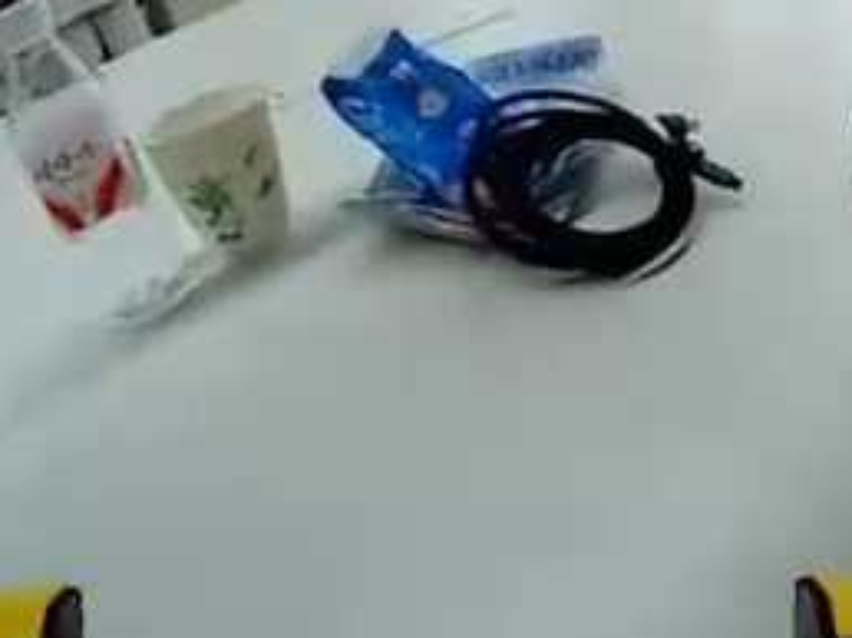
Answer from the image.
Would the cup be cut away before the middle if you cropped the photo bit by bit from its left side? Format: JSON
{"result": "yes"}
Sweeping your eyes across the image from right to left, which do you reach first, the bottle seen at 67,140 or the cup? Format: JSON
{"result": "the cup"}
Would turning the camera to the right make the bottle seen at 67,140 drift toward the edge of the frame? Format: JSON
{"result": "yes"}
